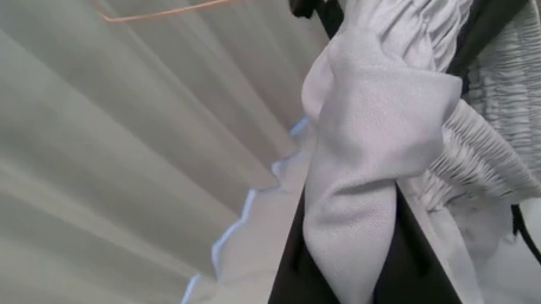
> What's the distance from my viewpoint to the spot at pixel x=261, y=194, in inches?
62 in
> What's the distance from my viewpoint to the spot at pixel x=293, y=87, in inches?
62 in
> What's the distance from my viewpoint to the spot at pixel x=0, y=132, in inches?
38 in
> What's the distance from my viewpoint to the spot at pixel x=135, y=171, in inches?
48 in
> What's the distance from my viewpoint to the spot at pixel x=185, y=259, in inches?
55 in
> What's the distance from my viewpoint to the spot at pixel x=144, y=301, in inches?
52 in
